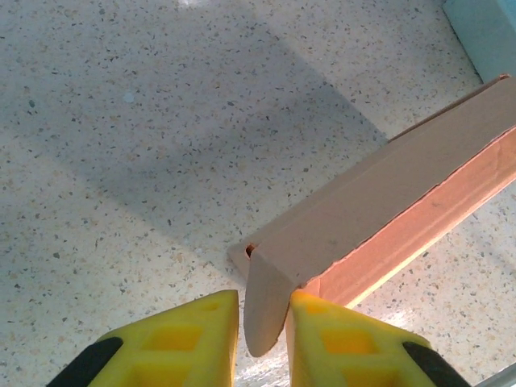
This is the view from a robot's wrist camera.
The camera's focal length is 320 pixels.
side shift to align with the box at (341,242): right by 1 in
camera-to-box at (341,242) distance: 4 in
Tool tip up/down in camera frame to the box at (341,242): up
